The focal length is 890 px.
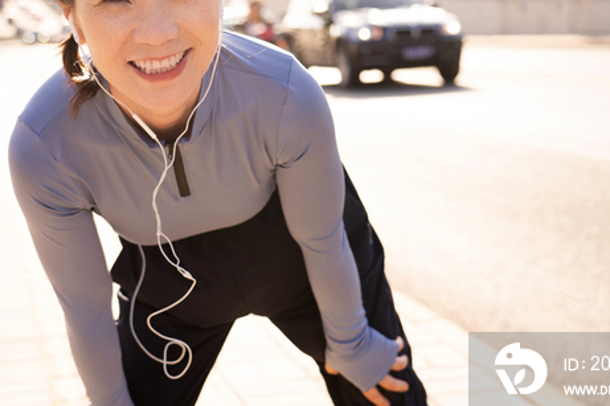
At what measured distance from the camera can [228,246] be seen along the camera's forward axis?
88.5 inches

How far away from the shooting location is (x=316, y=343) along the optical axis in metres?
2.37

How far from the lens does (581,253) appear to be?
5.43 m

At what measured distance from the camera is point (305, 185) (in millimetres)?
2088

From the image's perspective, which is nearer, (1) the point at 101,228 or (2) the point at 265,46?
(2) the point at 265,46

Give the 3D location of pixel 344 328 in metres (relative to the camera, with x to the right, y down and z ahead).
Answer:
(0.10, 0.31, 2.23)

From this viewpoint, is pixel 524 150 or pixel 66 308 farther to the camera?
pixel 524 150

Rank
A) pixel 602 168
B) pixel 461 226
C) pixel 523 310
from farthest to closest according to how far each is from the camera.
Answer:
pixel 602 168, pixel 461 226, pixel 523 310

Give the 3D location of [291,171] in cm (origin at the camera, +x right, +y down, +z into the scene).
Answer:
(-3, -7, 207)

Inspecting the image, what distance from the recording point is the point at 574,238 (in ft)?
18.8

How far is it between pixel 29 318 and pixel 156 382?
2.38 metres

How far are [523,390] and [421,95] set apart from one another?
10.4 metres

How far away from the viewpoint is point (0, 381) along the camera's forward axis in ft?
12.1

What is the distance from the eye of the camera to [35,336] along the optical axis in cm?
421

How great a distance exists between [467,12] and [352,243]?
105 ft

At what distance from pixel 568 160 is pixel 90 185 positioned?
21.9ft

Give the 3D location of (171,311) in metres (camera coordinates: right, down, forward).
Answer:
(-0.35, 0.29, 2.33)

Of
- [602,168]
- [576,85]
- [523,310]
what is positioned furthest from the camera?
[576,85]

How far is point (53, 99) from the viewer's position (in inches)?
78.6

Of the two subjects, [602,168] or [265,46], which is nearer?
[265,46]

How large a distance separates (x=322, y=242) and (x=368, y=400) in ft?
1.41

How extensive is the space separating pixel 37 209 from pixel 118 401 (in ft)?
1.75

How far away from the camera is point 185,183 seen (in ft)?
6.78
